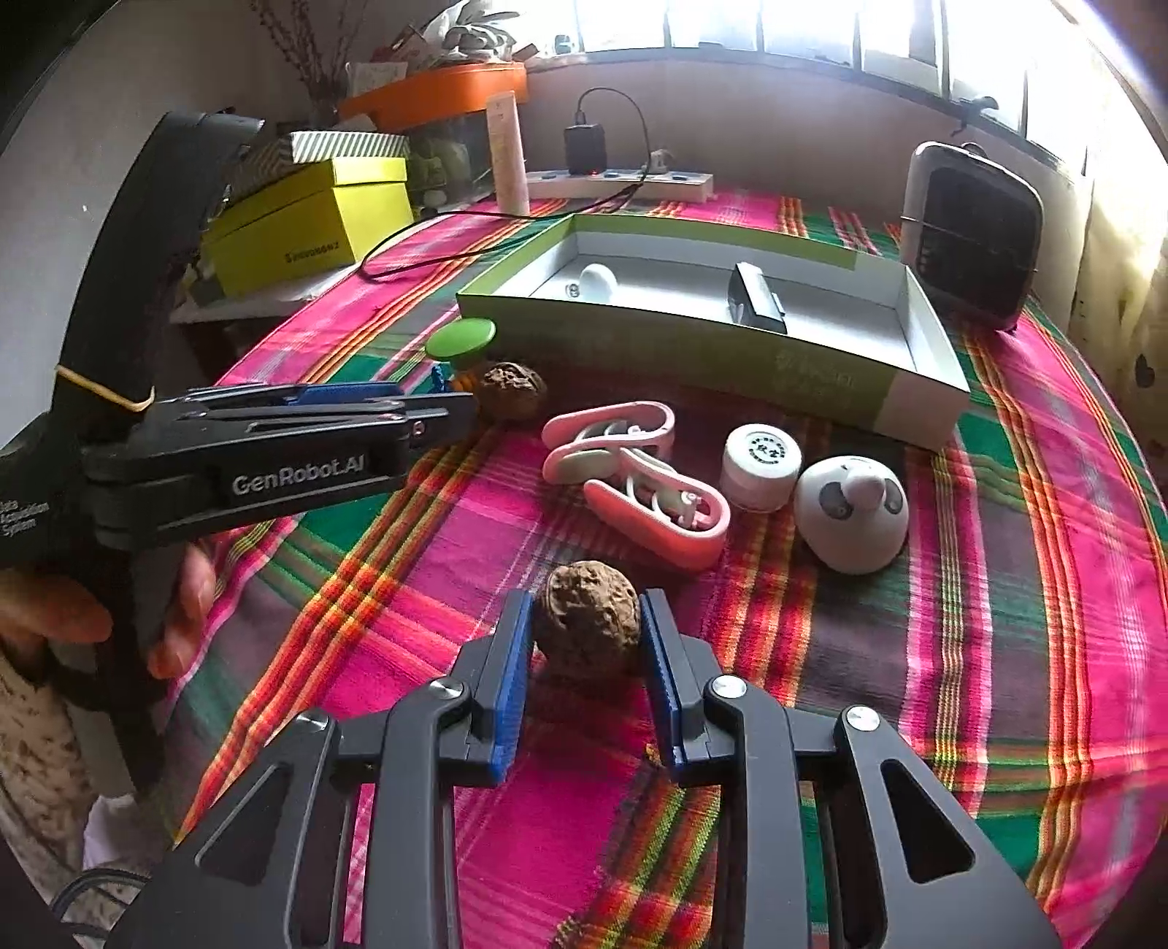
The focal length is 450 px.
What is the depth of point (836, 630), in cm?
11.5
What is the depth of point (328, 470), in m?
0.090
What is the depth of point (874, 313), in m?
0.229
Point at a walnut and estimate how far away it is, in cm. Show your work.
Location: (585, 621)
Edges: (534, 621), (639, 621)
Size in pixels = 639 - 534 = 105 px
True size ≈ 2.6 cm
Depth = focal length * true size / size in pixels = 450 * 2.6 / 105 = 11.1 cm
